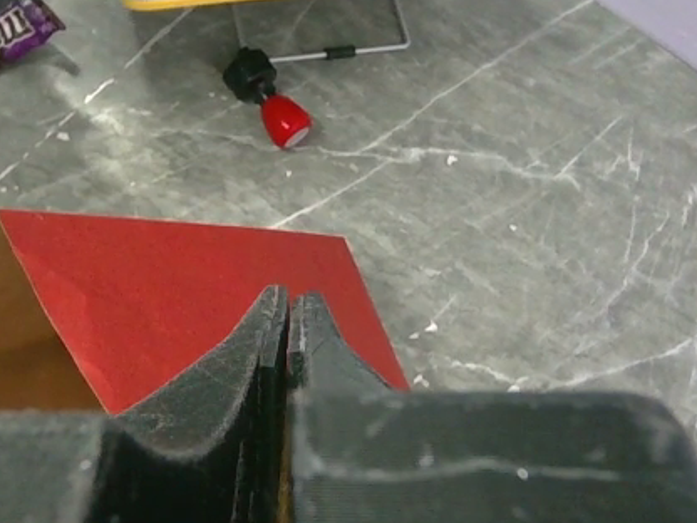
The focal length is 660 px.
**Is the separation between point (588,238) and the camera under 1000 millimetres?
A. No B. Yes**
B.

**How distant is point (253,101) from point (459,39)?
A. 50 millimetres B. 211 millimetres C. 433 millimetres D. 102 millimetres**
B.

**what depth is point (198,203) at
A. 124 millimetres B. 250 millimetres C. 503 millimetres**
C.

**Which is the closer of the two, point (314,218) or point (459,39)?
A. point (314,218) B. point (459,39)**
A.

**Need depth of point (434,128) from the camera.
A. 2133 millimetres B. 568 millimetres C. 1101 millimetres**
B.

